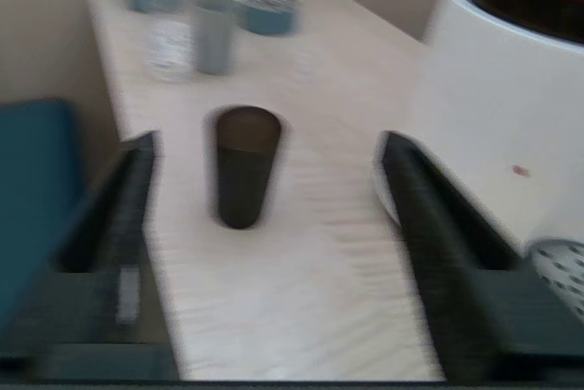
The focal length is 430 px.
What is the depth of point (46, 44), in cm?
112.3
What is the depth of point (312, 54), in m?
0.805
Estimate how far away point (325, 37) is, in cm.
86.9
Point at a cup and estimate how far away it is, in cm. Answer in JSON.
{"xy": [245, 166], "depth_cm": 39.8}
